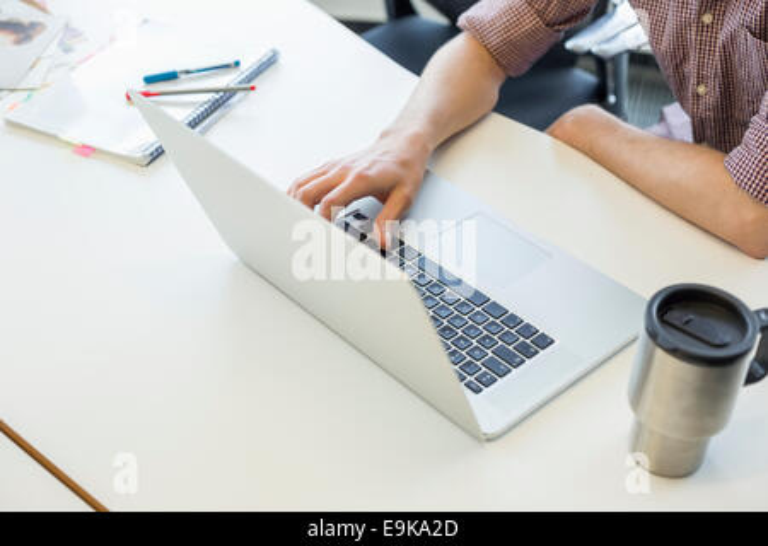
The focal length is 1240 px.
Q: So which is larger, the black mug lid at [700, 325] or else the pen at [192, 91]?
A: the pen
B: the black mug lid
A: A
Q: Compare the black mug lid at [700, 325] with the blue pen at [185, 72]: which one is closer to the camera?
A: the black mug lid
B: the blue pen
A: A
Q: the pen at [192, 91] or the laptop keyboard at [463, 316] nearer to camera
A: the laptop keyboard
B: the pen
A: A
